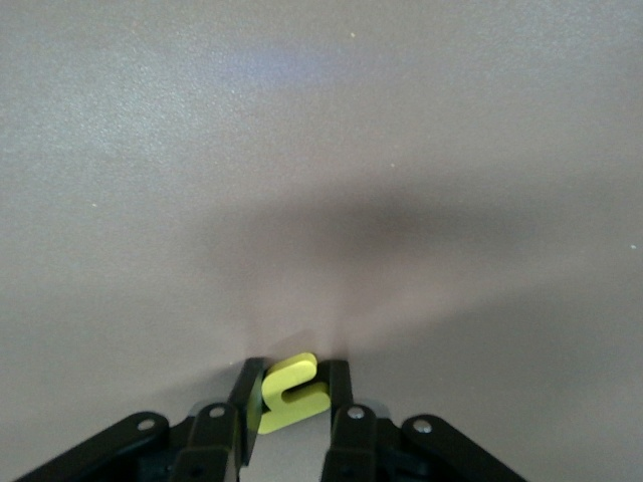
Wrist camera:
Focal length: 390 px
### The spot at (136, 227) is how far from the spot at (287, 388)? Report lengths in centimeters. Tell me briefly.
The real-world distance between the spot at (287, 388) and the spot at (136, 227) is approximately 8.4cm.

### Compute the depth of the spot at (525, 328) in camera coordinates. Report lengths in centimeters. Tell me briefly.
From where the picture was taken, the spot at (525, 328) is about 15.7cm away.

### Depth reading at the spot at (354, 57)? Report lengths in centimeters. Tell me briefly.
The spot at (354, 57) sits 13.6cm from the camera.

